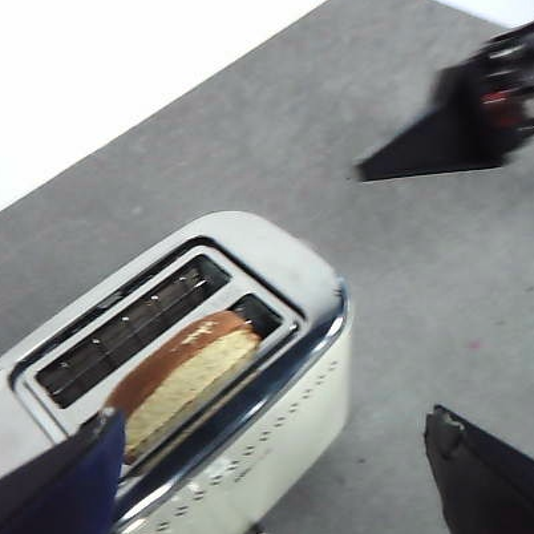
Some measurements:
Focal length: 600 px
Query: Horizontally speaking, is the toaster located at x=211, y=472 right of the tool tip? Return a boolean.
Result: false
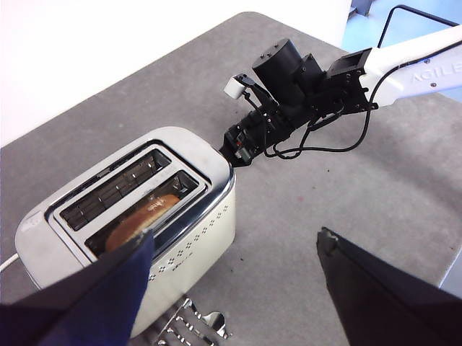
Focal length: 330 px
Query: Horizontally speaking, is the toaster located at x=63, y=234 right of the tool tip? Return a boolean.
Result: false
